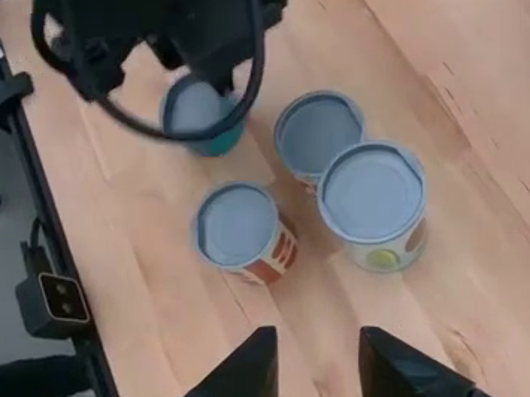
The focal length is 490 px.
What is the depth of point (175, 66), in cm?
32.1
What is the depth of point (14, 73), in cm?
51.5
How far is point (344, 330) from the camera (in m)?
0.352
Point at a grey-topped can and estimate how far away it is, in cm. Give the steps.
Position in the image: (320, 124)
Edges: (286, 166), (348, 98)
Apparent size = sqrt((348 - 286)**2 + (166 - 98)**2) = 92 px
Physical size ~ 6.3 cm
Depth = focal length * physical size / apparent size = 490 * 6.3 / 92 = 33.6 cm
